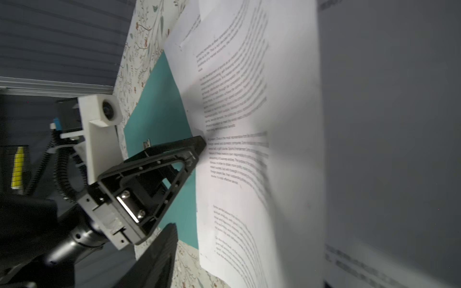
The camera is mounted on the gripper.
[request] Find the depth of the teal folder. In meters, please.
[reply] 0.326
